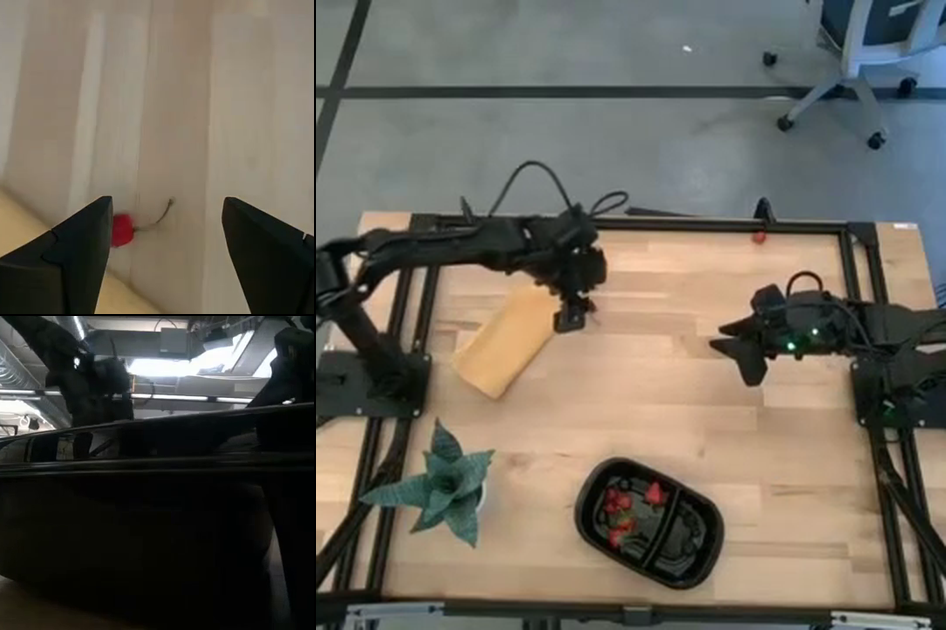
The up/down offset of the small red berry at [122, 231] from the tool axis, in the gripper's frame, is 2.1 inches down.
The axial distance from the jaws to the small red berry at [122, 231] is 2.4 inches.
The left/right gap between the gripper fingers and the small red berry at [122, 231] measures 1.0 inches to the left.
